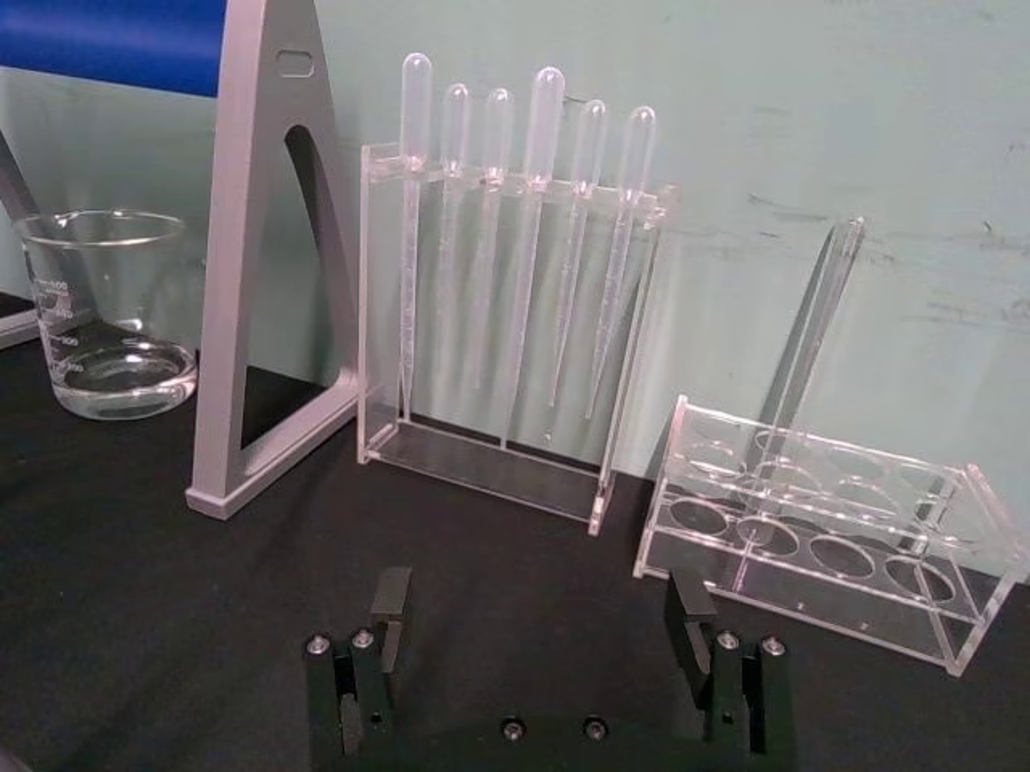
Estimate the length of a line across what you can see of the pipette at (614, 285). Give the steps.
Actual size ≈ 17.4 cm
Edge pixels: (595, 402), (644, 107)
Apparent size = √((644 - 595)² + (402 - 107)²) = 299 px
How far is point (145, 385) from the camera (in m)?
0.412
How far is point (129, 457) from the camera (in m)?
0.373
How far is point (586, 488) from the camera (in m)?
0.392
